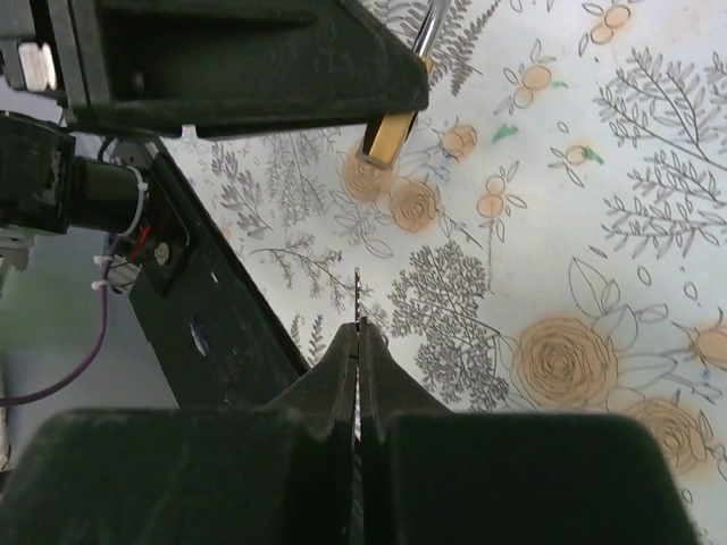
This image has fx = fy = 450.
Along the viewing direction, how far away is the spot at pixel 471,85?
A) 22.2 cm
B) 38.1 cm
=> A
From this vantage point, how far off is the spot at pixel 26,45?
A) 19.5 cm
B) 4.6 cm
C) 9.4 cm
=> C
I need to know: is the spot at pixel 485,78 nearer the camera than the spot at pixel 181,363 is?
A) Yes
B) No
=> A
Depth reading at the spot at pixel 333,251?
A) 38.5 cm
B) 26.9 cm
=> B
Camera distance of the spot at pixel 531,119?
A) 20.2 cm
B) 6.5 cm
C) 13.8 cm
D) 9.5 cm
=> A
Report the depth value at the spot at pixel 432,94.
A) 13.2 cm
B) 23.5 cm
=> B
